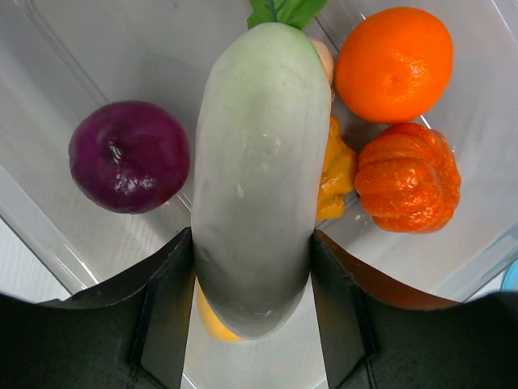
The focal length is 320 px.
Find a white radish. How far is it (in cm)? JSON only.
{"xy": [255, 162], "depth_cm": 11.4}
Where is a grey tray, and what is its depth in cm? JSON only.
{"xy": [90, 49], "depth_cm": 24.9}
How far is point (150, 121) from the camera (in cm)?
20.6
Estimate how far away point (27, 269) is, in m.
0.257
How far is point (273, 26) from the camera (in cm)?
12.1
